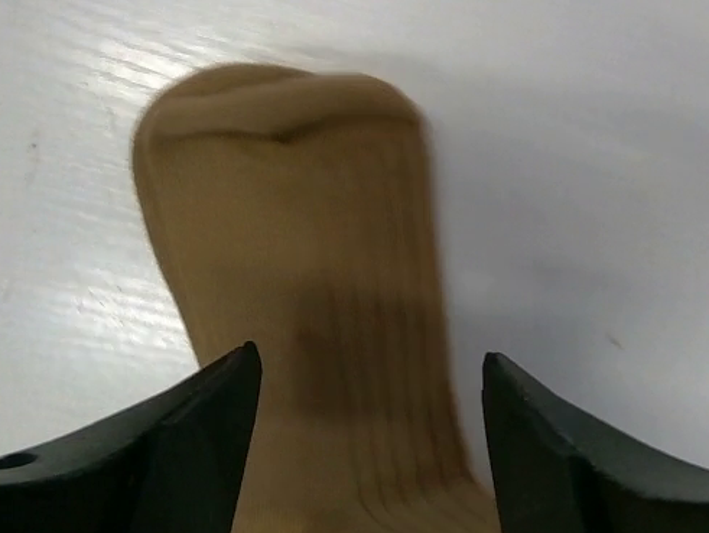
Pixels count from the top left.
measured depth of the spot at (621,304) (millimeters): 175
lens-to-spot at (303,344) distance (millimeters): 176
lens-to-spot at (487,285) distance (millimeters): 174
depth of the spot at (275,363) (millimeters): 177
